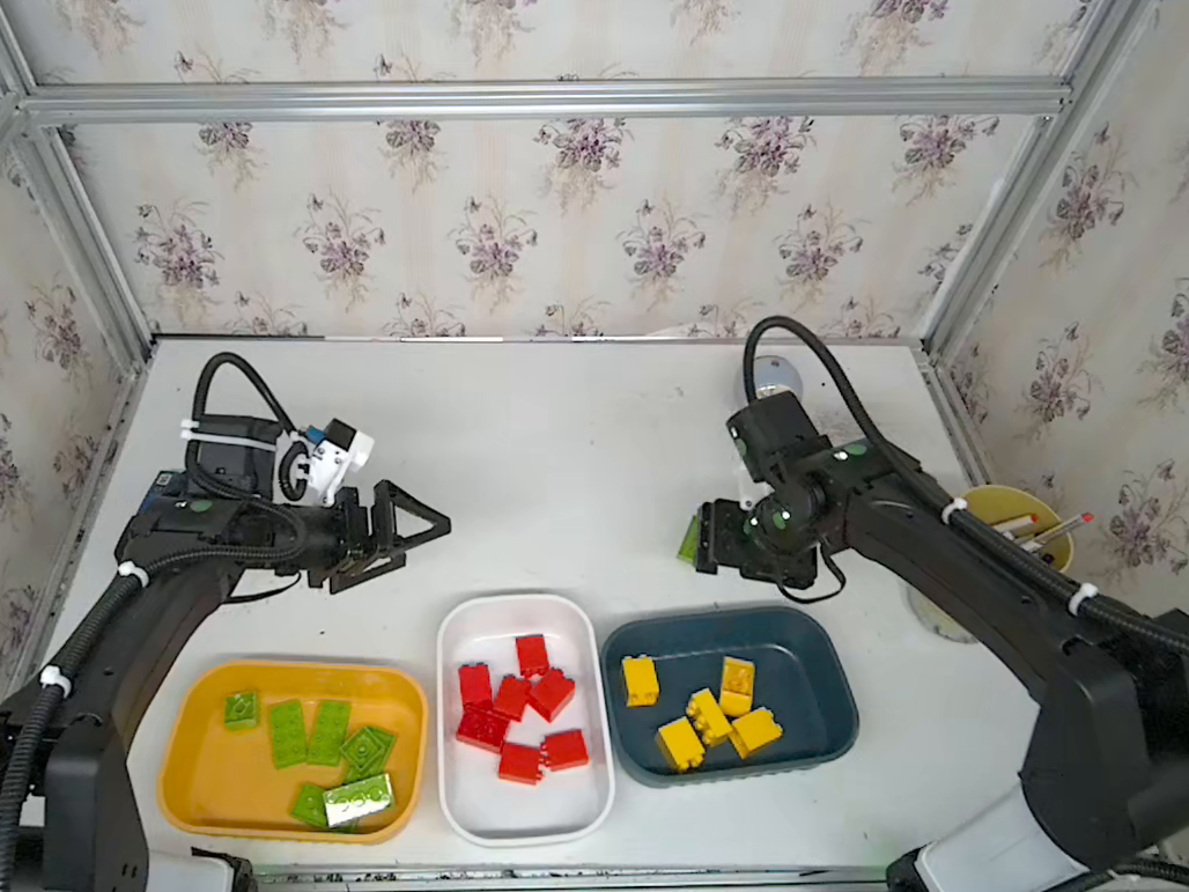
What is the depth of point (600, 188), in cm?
113.4
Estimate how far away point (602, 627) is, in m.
0.892
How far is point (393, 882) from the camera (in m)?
0.807
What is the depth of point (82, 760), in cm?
41.7
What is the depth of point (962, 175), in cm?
109.3
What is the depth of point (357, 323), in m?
1.258
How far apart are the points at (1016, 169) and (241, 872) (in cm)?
115.7
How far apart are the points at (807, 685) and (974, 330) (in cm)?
64.2
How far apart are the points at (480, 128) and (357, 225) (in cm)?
21.9
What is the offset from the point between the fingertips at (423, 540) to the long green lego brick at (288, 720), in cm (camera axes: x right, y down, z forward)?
-14.5, 19.2, 5.9
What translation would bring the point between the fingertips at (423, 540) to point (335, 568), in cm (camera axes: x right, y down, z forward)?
-6.7, 1.3, -8.0
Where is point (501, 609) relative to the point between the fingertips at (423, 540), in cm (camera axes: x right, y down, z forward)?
7.2, 8.6, 9.7
